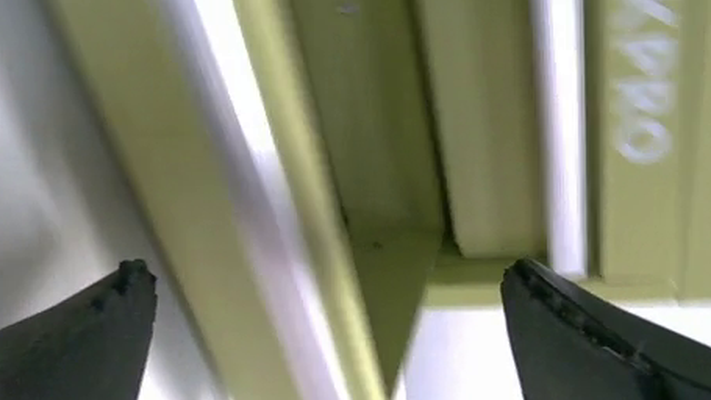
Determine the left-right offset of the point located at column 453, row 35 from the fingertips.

1.9 in to the right

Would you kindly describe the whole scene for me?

This is a blurry, close-up view of olive-yellow panels with shiny, light-coloured strips running along them. Some pale markings are visible on a panel at the upper right, and there are bright white and grey surfaces around the edges. Two dark gripper fingers reach in from the lower left and lower right.

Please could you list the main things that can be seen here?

Olive-yellow panels, shiny pale strips, white markings, two dark gripper fingers

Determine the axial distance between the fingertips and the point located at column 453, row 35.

4.6 in

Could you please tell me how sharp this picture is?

Blurry, especially on the left

